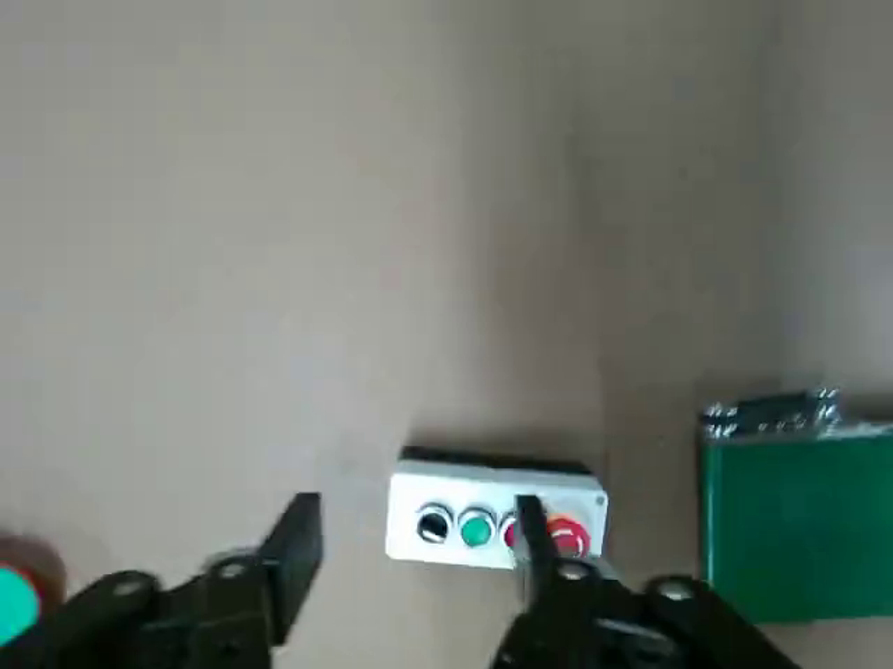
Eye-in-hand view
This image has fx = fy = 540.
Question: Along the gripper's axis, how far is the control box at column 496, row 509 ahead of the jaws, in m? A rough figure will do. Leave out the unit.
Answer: 0.25

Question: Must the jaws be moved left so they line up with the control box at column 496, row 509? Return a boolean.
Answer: false

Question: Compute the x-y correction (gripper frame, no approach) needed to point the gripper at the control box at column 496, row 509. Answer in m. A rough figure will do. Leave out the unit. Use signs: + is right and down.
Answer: 0.04, 0.11

